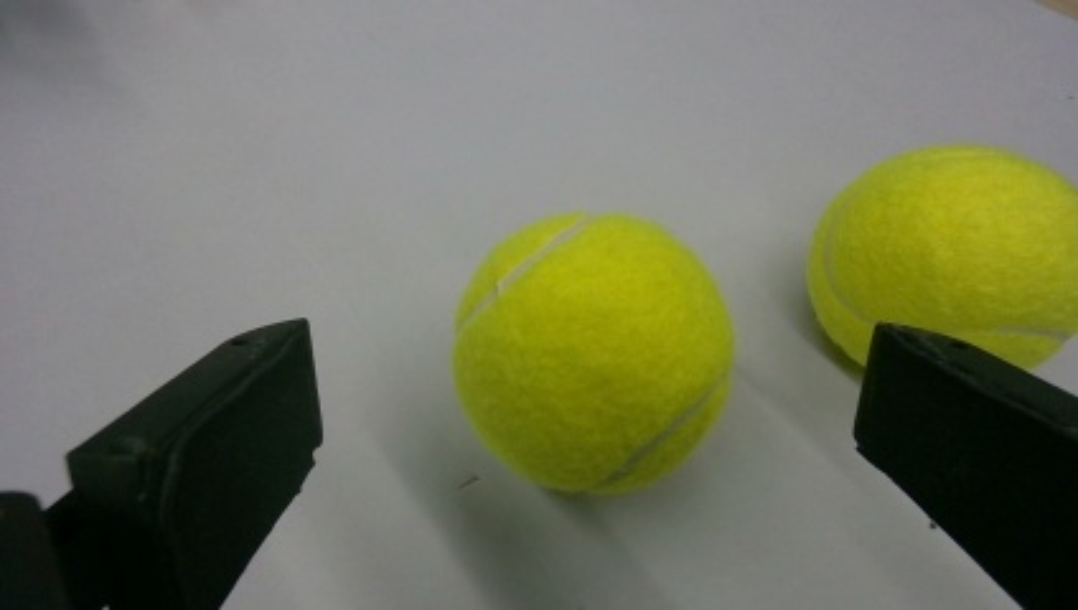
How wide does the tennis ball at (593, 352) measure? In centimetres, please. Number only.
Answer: 5.9
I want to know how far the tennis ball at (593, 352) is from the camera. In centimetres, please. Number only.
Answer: 10.3
